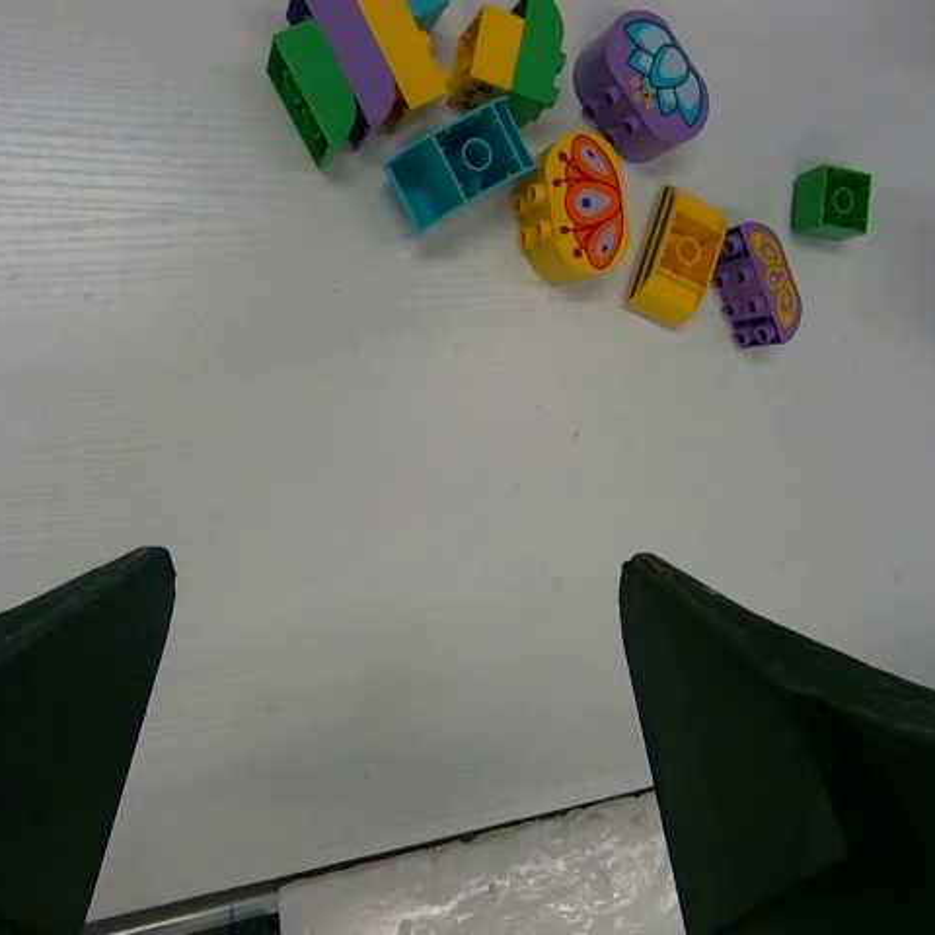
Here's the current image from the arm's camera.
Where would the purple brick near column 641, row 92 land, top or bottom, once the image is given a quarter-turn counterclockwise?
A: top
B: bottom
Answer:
A: top
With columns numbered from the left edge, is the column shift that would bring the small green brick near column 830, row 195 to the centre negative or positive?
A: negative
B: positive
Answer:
A: negative
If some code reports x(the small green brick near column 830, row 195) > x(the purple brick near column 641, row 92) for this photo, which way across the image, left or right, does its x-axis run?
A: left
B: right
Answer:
B: right
